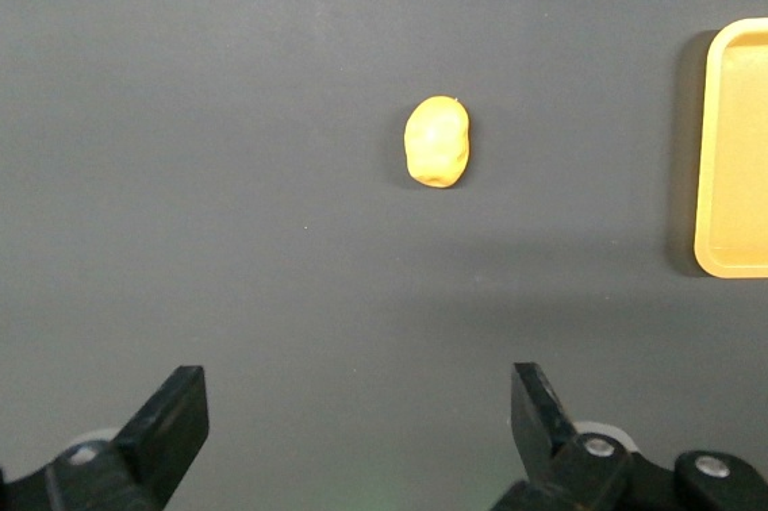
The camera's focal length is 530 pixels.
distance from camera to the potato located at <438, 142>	526 mm
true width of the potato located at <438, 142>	68 mm
